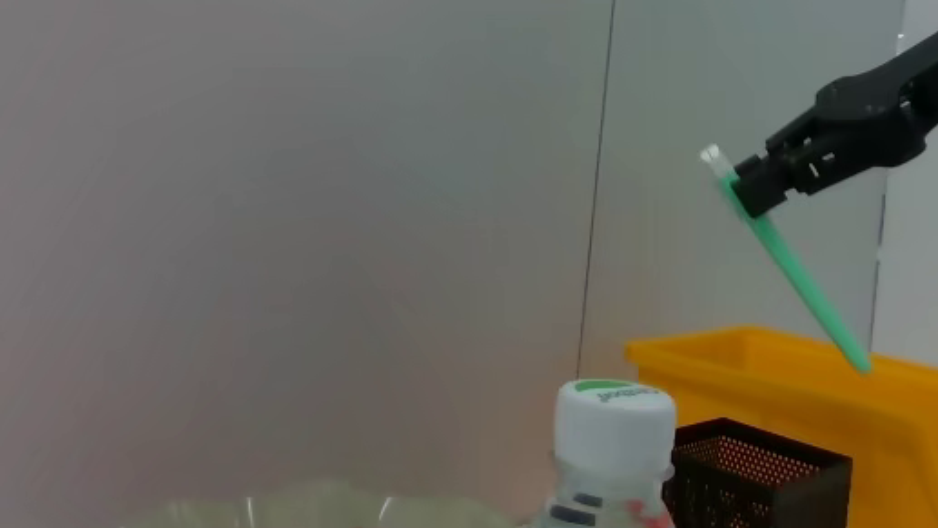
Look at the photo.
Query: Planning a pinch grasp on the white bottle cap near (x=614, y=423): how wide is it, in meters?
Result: 0.031 m, roughly.
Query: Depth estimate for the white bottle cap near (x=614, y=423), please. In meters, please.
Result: About 0.282 m from the camera.
